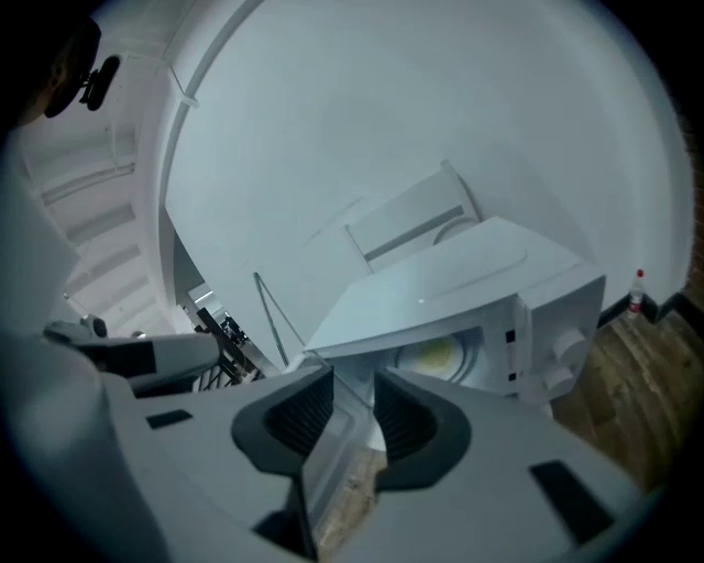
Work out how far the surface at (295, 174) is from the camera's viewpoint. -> The camera is separated from the surface at (295, 174) by 49.4 cm.
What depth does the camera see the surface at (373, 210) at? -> Seen from the camera, the surface at (373, 210) lies at a depth of 45.1 cm.
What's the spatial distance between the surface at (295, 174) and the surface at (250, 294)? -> The direct distance between the surface at (295, 174) and the surface at (250, 294) works out to 74.1 cm.
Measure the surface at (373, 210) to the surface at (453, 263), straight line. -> The distance of the surface at (373, 210) from the surface at (453, 263) is about 28.1 cm.
